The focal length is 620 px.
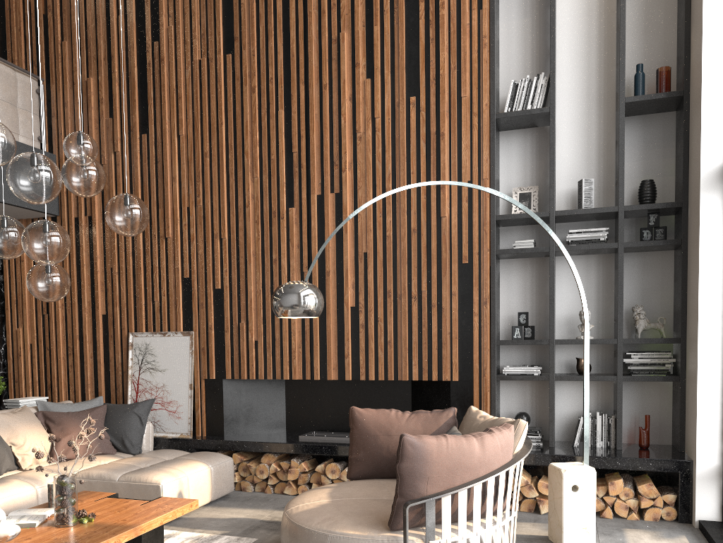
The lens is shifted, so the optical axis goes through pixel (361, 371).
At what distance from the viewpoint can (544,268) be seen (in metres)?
5.29

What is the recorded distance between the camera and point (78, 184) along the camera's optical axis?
351cm

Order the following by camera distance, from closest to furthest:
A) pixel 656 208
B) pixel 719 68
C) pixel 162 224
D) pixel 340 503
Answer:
1. pixel 340 503
2. pixel 719 68
3. pixel 656 208
4. pixel 162 224

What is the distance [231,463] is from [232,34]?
12.6ft

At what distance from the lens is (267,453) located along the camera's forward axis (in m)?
5.51

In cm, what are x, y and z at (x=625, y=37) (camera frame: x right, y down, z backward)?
(214, -271, -500)

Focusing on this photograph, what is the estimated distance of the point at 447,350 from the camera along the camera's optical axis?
5.09 m

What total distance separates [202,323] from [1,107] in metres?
2.70

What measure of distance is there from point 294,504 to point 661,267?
3.53m

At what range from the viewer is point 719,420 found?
14.0ft

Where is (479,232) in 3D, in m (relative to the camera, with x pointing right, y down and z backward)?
(0.95, -1.12, -4.97)

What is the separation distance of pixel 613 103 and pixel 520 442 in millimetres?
3255

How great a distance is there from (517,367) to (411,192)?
1.69 meters

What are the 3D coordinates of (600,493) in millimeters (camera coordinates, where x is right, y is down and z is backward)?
(1804, 917, -4666)

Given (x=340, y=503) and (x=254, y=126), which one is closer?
(x=340, y=503)

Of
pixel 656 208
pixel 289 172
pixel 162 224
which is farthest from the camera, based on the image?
pixel 162 224

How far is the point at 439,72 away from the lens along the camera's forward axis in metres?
5.00

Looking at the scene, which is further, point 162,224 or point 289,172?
point 162,224

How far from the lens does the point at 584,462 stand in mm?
4028

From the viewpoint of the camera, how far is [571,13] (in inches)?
201

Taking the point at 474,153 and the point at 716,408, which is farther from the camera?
the point at 474,153

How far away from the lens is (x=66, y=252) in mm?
3324

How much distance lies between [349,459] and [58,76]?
497 cm
